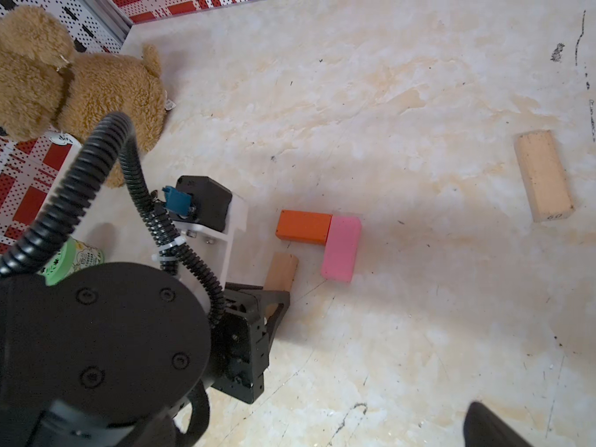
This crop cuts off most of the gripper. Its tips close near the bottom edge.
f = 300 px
Question: Along the approach axis only, how far from the fingertips to the loose tan block?
Answer: 18.9 cm.

Question: Do we move right or left to line up with the loose tan block?
Answer: Right.

Question: How far up or down in the gripper frame must the TCP shift to be aligned with the loose tan block?
Answer: 3.1 cm up.

